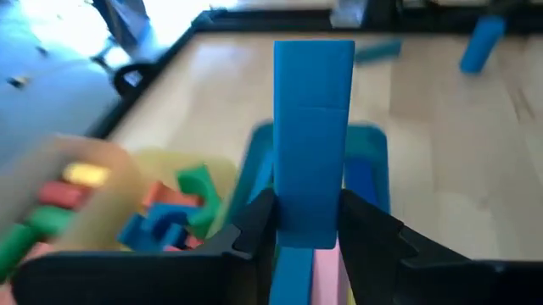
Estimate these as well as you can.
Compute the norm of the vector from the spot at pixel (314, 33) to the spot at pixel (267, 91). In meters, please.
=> 0.171 m
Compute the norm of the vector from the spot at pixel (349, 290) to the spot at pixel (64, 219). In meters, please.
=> 0.288 m
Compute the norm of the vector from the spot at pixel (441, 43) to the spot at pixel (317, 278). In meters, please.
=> 0.417 m
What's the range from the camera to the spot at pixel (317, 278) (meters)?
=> 0.208 m
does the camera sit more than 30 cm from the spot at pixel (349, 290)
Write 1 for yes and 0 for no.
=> 0
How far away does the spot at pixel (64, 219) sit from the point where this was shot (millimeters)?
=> 283 mm
